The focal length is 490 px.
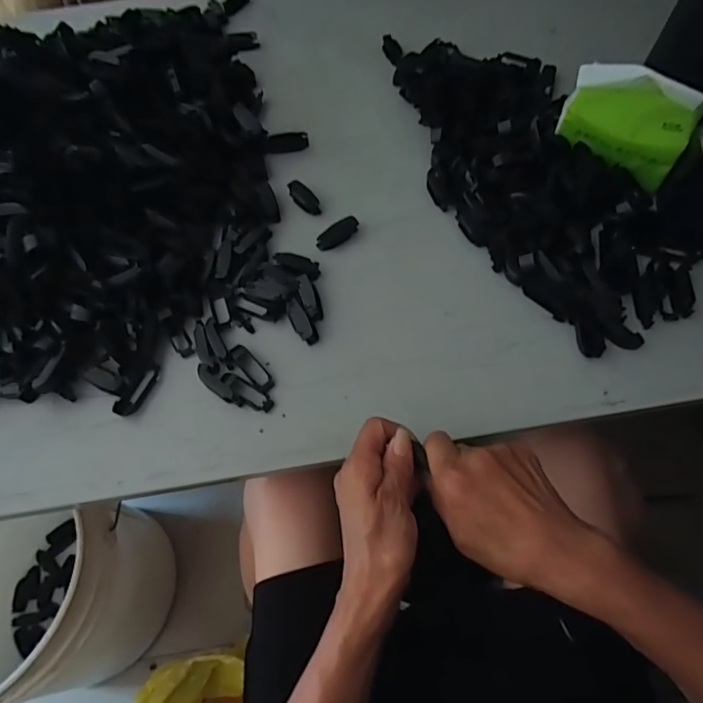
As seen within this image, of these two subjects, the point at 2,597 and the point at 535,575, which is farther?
the point at 2,597

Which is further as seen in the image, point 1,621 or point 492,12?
point 1,621

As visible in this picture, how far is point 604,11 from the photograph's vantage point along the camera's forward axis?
66.5 cm

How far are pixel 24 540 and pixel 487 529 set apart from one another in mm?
942

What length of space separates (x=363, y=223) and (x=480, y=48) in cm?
35.7

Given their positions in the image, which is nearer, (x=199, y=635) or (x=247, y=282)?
(x=247, y=282)

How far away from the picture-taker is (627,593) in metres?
0.28

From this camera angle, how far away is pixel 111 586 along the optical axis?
2.182ft

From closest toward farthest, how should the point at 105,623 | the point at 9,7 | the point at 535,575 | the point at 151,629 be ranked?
the point at 535,575 → the point at 105,623 → the point at 151,629 → the point at 9,7

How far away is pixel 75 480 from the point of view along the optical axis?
1.391ft

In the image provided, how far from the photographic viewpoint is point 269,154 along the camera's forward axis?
581 millimetres

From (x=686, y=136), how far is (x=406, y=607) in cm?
56.4

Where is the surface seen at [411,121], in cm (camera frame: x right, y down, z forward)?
(7.2, -27.9, 58.7)

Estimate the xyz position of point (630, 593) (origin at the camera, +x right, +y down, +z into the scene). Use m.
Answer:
(0.161, 0.140, 0.279)

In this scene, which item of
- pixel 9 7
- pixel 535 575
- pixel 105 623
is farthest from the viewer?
pixel 9 7

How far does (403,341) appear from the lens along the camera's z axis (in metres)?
0.47

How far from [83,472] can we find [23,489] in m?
0.06

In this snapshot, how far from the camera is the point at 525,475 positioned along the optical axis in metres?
0.32

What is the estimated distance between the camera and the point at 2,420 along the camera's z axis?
0.46 meters

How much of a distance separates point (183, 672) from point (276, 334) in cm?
52.9

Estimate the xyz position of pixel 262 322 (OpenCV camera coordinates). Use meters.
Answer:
(-0.088, -0.029, 0.479)

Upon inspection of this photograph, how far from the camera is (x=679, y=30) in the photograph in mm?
535

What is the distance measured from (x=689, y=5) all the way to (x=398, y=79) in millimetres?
318
